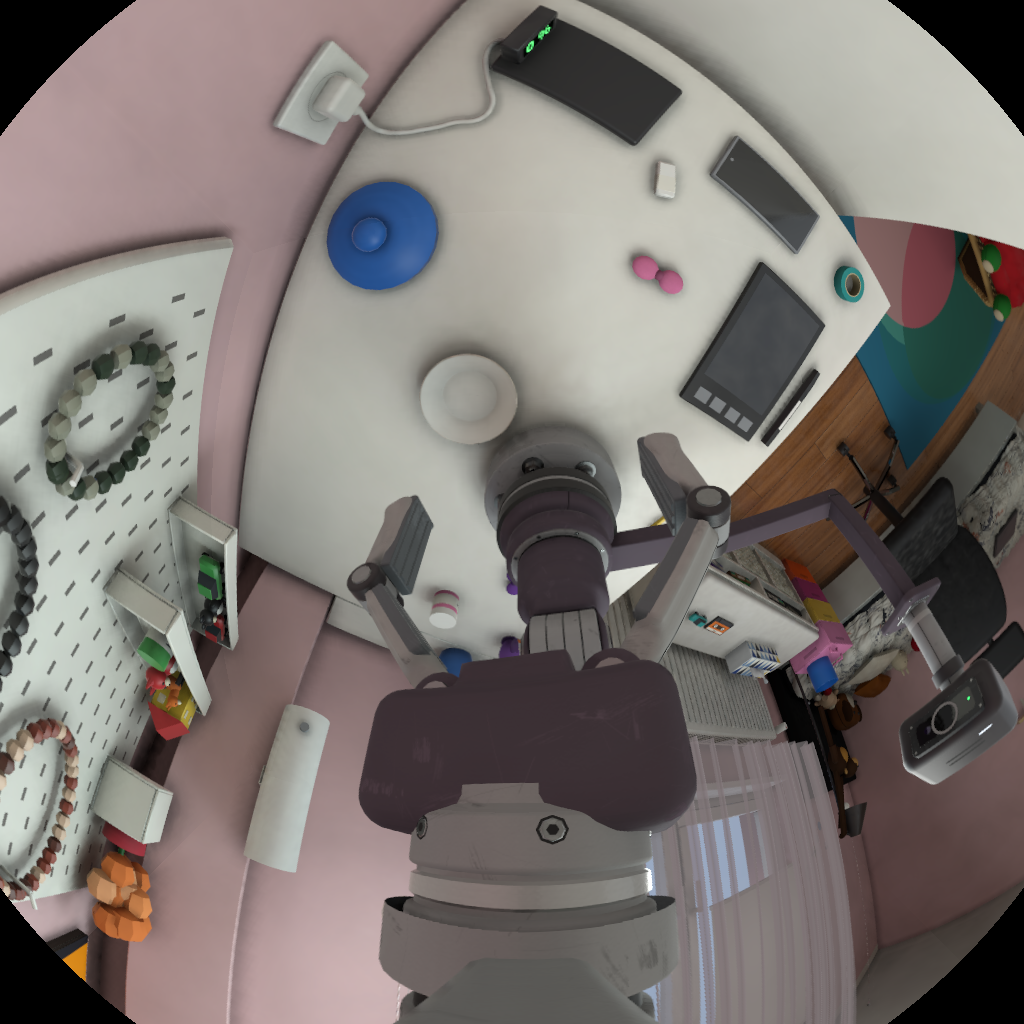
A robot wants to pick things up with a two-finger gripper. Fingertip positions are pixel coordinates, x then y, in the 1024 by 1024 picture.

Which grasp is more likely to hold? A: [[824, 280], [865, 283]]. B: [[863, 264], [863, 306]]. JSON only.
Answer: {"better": "A", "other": "misses"}

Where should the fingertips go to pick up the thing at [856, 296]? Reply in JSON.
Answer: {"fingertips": [[844, 307], [847, 258]]}

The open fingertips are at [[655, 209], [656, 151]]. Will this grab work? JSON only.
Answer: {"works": true}

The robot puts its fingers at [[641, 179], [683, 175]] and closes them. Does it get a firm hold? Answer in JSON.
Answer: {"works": true}

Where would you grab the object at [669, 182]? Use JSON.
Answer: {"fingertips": [[643, 177], [681, 185]]}

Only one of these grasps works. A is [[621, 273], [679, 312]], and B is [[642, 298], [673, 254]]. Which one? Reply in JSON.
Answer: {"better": "B", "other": "slips"}

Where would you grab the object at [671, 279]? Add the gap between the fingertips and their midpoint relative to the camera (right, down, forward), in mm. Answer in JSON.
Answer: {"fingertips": [[646, 292], [664, 256]], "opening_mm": 46, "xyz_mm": [152, -250, 330]}

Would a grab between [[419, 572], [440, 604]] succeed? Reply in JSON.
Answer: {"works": false, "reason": "finger_hits_object"}

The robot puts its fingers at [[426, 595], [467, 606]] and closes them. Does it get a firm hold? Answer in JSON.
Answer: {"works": true}

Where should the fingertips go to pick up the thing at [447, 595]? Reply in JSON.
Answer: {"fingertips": [[426, 602], [464, 609]]}

